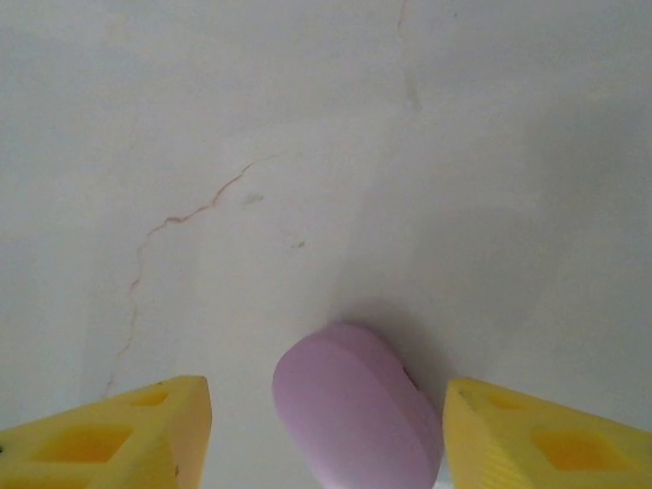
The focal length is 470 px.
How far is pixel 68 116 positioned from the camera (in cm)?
20.6

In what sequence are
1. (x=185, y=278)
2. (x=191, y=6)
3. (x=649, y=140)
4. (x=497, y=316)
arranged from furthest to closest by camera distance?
(x=185, y=278), (x=191, y=6), (x=497, y=316), (x=649, y=140)

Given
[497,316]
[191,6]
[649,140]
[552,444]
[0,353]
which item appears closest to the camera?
[552,444]

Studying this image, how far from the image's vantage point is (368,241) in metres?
0.152

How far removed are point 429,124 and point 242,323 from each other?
10.2 centimetres

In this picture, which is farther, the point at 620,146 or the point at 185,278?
the point at 185,278

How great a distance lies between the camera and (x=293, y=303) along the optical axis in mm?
170

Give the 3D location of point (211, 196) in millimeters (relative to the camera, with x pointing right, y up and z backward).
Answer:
(-44, 18, -177)

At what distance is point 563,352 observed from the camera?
13.2 centimetres

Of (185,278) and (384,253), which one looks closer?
(384,253)

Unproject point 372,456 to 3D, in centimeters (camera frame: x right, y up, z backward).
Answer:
(1.3, -6.1, -13.5)

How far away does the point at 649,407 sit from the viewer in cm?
12.5

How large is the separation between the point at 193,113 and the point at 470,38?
10.1 cm

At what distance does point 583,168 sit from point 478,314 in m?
0.050

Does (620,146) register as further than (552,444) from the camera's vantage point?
Yes

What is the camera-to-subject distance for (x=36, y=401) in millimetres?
260

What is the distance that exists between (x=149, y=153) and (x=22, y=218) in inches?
3.89

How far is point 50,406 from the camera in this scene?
254mm

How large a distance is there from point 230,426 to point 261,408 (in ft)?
0.066

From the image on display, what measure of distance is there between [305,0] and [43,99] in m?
0.141

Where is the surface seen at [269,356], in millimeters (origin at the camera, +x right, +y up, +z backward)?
(-21, -42, -179)

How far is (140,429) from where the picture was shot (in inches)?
2.72

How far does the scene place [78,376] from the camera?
0.779 ft
